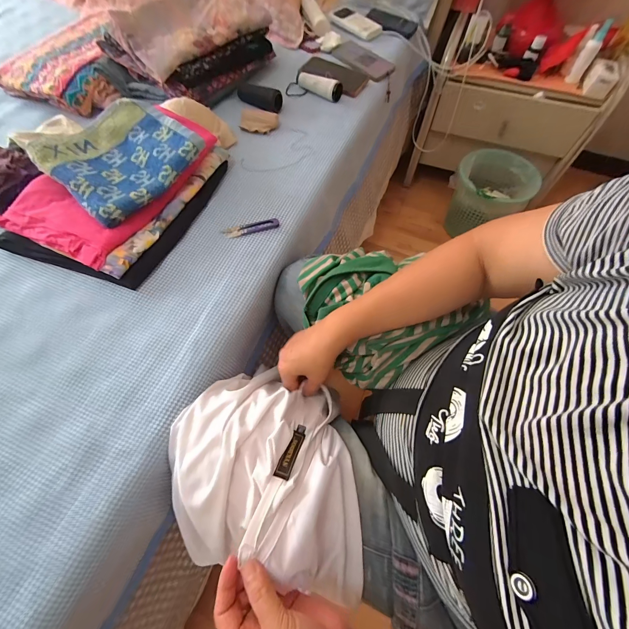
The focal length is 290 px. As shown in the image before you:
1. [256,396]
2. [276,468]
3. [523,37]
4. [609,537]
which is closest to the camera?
[609,537]

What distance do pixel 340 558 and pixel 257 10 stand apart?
1.01m

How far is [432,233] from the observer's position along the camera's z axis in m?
1.14

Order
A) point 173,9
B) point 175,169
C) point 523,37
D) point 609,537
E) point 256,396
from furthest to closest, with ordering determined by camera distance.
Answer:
point 523,37 > point 173,9 > point 175,169 > point 256,396 > point 609,537

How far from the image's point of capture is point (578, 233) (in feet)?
0.79

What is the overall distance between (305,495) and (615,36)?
136.7cm

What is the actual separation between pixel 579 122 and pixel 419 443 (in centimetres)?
112.8

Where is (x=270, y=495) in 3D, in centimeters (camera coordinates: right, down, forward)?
(-4.7, 19.2, 31.1)

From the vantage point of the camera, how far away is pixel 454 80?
913 millimetres

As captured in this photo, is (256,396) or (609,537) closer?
(609,537)

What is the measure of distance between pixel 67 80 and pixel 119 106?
0.743 ft

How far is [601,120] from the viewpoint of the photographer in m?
0.85

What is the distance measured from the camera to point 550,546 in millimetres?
172

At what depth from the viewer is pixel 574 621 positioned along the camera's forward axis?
155 millimetres

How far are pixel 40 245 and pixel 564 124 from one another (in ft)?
4.36

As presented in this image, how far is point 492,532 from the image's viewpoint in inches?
7.66

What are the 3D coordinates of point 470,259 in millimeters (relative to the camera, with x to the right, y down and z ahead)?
(184, -65, 346)

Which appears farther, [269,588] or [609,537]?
[269,588]

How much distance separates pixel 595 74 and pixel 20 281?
1.43 m

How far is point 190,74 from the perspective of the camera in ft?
1.95

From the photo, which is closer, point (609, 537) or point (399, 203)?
point (609, 537)

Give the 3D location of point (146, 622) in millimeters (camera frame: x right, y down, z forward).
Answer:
(-242, 445, 424)

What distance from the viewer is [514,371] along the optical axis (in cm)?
22.5
